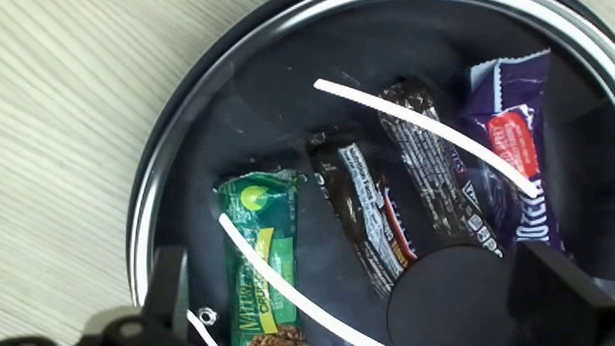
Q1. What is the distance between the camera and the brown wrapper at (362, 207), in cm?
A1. 33.6 cm

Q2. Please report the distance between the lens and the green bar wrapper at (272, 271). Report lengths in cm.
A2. 33.6 cm

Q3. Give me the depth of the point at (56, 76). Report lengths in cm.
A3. 31.2 cm

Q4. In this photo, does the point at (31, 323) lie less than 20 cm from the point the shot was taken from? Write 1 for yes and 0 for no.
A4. 0

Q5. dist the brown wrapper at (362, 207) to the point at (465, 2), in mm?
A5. 116 mm

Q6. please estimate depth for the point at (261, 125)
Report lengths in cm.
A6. 33.8 cm

